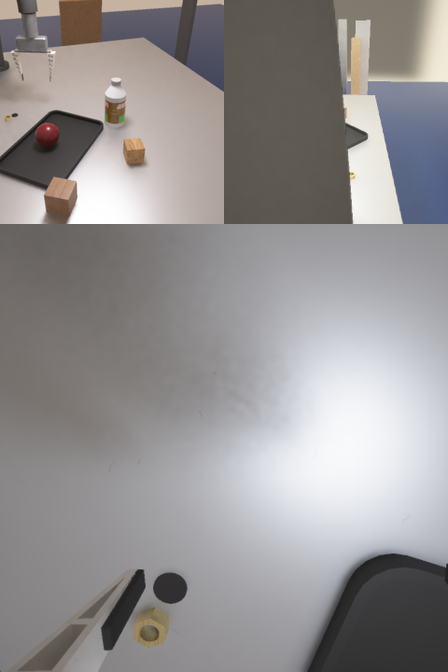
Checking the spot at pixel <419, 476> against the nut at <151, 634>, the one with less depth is the spot at pixel <419, 476>.
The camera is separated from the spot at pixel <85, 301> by 0.178 meters.
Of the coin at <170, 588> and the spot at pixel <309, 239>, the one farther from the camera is the coin at <170, 588>.
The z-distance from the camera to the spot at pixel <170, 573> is 0.208 meters.
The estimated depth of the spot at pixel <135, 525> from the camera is 0.204 meters.
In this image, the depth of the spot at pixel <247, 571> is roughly 0.205 meters.
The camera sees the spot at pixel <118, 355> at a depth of 0.182 meters.
